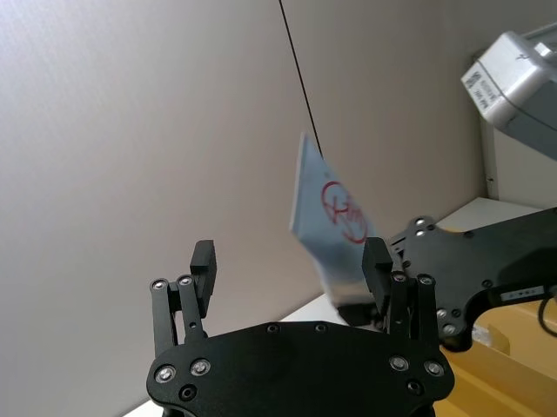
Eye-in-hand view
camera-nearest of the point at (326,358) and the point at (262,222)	the point at (326,358)
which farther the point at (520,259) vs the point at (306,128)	the point at (306,128)
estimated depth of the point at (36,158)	0.431 metres
